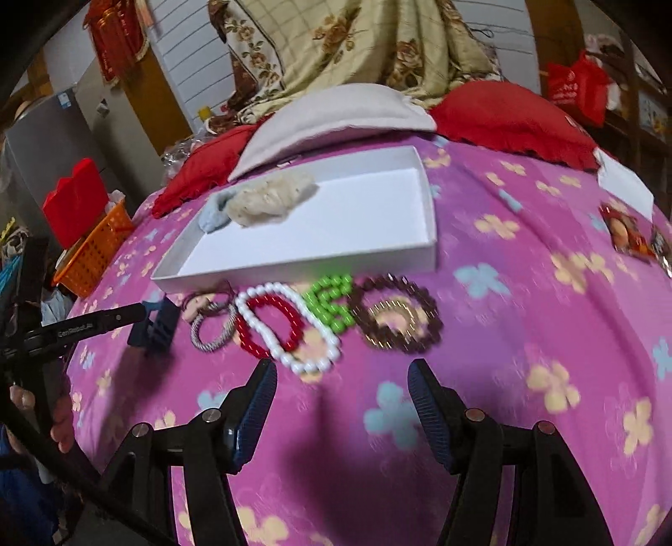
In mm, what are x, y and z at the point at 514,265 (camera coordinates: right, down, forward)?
(144, -27, 176)

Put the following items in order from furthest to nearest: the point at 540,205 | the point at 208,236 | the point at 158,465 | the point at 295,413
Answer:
1. the point at 208,236
2. the point at 540,205
3. the point at 295,413
4. the point at 158,465

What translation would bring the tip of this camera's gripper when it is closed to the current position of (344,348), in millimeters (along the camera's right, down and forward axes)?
(3, -2, 49)

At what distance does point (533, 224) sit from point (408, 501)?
247 millimetres

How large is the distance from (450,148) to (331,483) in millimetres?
430

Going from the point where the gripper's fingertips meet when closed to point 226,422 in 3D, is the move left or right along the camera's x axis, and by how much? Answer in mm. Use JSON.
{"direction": "left", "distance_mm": 36}

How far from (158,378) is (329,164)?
13.57 inches

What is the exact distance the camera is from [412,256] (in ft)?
0.600

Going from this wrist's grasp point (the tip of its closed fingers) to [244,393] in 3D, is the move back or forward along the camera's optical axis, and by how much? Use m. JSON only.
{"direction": "back", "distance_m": 0.045}

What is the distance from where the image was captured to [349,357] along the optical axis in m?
0.172

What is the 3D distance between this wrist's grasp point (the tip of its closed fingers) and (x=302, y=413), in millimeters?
52

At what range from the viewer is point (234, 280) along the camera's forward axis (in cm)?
24.1

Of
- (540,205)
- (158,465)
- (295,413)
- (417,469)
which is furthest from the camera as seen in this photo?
(540,205)

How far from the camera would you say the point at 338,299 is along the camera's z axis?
0.675 feet

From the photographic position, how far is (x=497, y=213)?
0.218 m

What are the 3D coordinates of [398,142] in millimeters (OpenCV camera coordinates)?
(107, -280, 395)

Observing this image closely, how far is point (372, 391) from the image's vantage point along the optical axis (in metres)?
0.153

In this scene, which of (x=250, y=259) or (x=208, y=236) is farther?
(x=208, y=236)

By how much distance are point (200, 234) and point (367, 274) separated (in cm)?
30.0

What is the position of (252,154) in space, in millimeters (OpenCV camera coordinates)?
(-179, -299, 458)

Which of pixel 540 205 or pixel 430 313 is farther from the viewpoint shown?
pixel 540 205

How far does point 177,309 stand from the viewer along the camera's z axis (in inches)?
10.15

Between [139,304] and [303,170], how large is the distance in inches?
11.14

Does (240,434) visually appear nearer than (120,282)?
Yes

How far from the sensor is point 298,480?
0.127 metres

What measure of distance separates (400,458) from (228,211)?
346 millimetres

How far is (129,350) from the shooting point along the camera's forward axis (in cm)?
25.2
